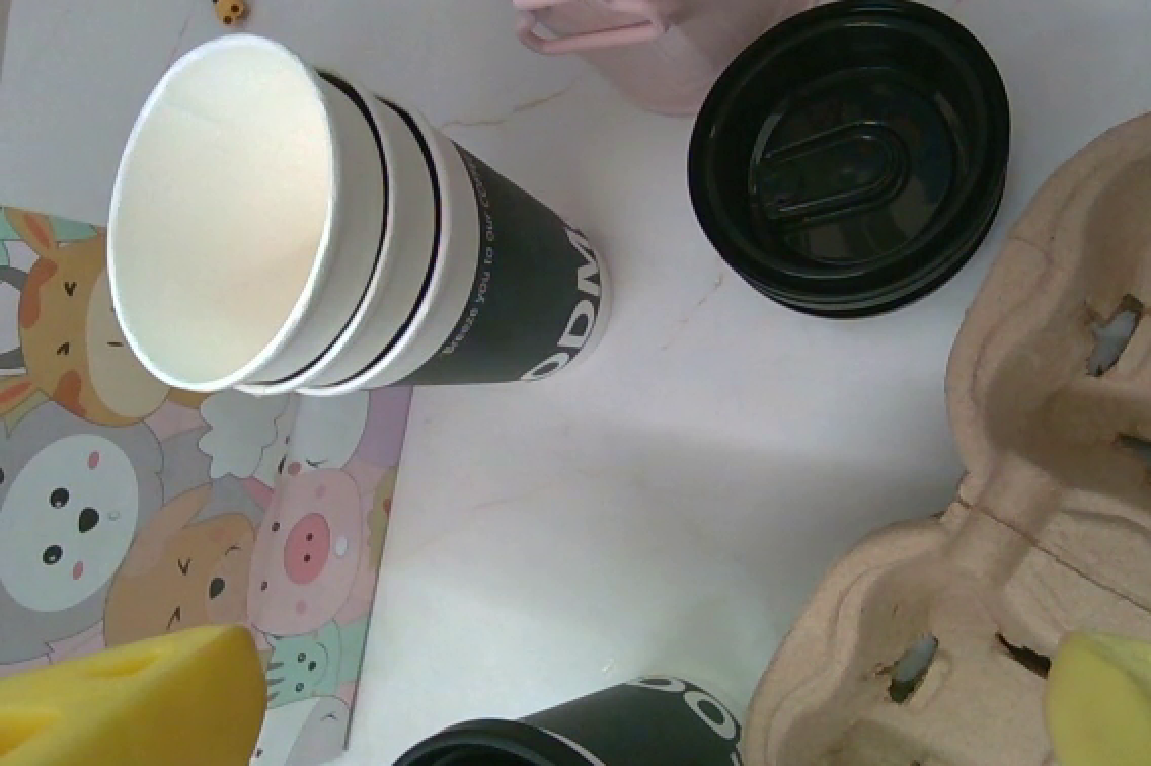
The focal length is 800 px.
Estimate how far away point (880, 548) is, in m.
0.20
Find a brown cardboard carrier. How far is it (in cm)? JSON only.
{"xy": [1123, 505], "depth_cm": 17.5}
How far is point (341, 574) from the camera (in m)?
0.33
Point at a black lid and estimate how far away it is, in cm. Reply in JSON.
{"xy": [848, 152], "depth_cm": 24.1}
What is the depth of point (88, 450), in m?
0.23
